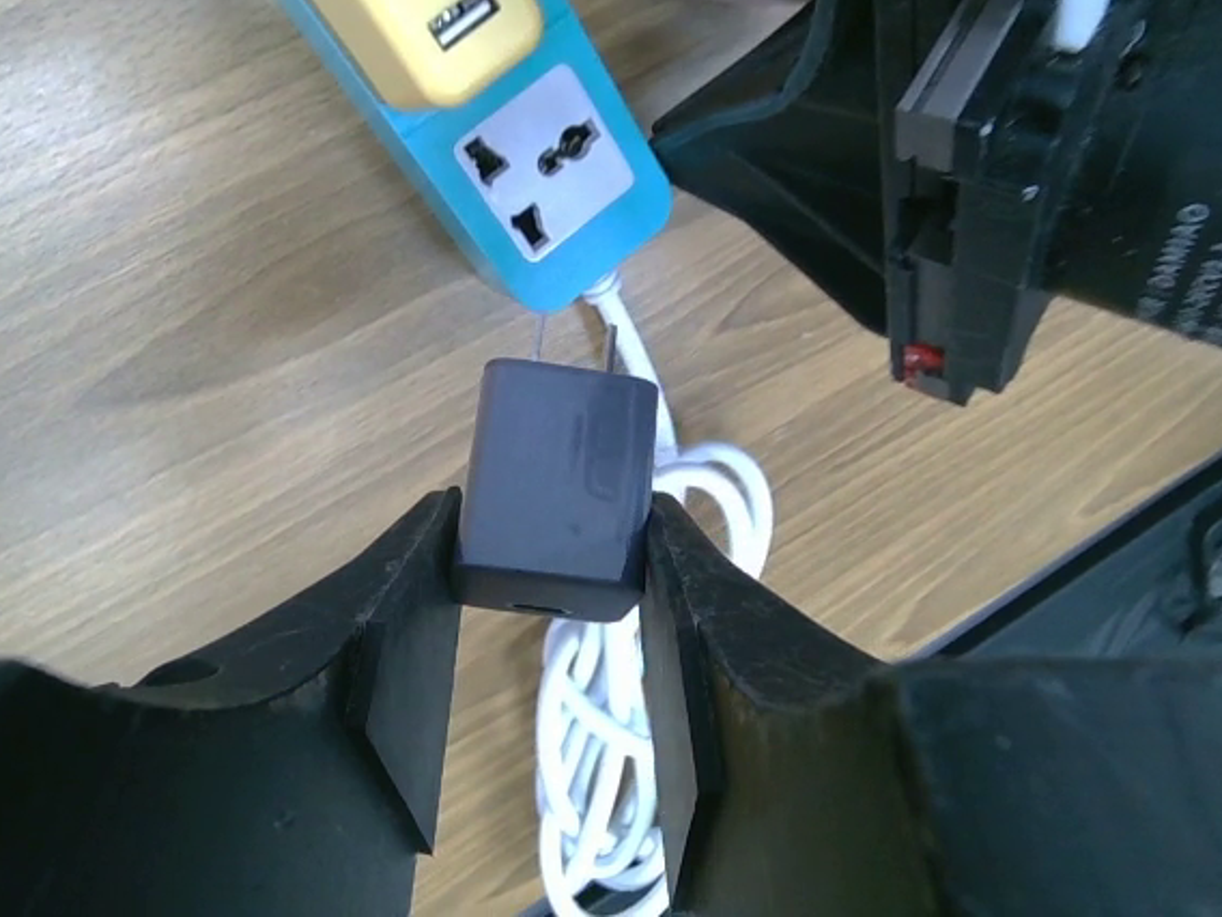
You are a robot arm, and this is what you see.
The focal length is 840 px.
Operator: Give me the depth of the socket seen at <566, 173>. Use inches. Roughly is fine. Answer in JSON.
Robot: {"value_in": 8}
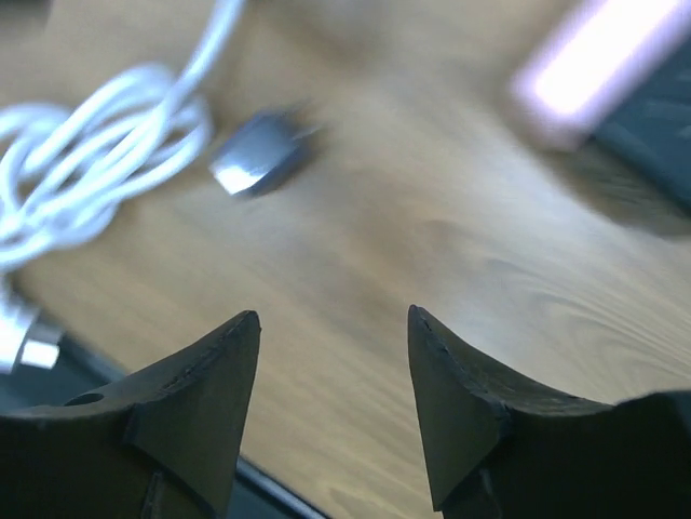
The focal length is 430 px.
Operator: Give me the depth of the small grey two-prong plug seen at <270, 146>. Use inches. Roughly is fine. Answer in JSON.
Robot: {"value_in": 8}
